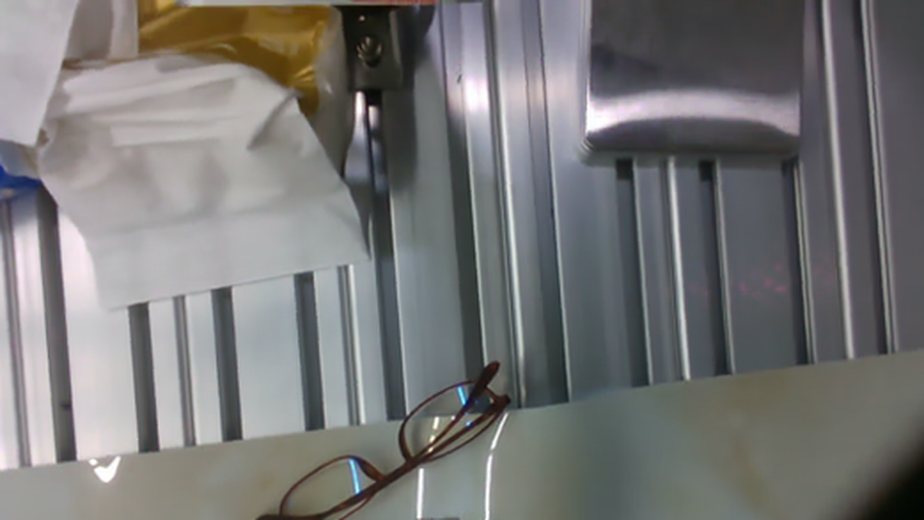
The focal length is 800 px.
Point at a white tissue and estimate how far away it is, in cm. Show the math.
Pixel: (195, 187)
Opposite edges: (54, 196), (321, 145)
Size in the image = √((321 - 54)² + (196 - 145)²) = 272 px
Actual size ≈ 12.4 cm
Depth = focal length · actual size / size in the image = 800 · 12.4 / 272 = 36.5 cm
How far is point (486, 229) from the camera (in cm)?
38.8
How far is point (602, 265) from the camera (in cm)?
38.8
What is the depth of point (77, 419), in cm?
38.6
